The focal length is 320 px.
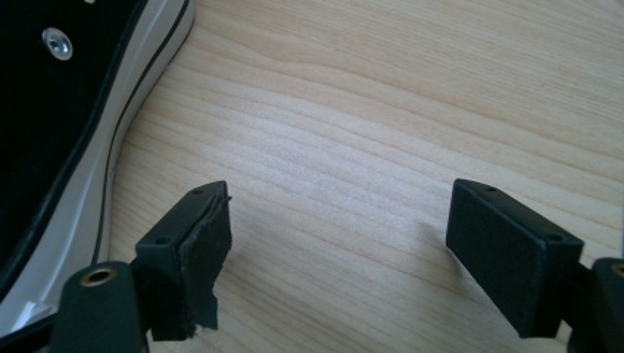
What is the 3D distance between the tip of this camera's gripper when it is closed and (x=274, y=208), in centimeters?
2.4

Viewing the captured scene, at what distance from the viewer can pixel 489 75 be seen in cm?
14.7

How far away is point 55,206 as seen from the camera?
85 mm

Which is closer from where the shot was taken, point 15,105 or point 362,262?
point 15,105

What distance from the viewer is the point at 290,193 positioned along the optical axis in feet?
0.40

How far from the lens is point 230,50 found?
156mm

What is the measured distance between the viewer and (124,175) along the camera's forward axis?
0.12 m

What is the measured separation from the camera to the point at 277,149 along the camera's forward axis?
0.13 m

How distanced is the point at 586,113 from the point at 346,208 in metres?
0.11

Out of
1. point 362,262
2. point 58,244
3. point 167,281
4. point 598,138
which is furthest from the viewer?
point 598,138

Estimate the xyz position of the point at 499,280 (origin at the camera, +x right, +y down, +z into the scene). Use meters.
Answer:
(0.043, 0.024, 0.072)

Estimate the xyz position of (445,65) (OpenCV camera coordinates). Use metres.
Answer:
(0.063, -0.052, 0.150)

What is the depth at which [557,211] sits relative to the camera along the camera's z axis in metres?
0.12

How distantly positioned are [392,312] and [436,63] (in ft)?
0.37

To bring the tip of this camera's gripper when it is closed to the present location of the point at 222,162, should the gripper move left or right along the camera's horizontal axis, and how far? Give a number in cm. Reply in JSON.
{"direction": "left", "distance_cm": 4.4}

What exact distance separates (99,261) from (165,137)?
0.175 feet

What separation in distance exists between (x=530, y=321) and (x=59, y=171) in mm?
121

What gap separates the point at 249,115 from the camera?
0.14 meters

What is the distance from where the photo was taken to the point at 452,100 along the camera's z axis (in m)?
0.14

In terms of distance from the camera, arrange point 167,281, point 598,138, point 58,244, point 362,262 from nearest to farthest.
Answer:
1. point 167,281
2. point 58,244
3. point 362,262
4. point 598,138

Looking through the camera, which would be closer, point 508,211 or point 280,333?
point 508,211

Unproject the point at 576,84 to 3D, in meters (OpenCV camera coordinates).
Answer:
(0.120, -0.042, 0.144)

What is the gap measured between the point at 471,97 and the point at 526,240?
0.311 feet

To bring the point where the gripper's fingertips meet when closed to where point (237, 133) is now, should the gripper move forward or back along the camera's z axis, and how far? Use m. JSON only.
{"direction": "forward", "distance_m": 0.021}

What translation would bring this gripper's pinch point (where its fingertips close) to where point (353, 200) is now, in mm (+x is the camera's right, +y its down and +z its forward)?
(7, 3, 8)

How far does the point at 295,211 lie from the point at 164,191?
51 millimetres

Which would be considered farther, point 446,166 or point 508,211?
point 446,166
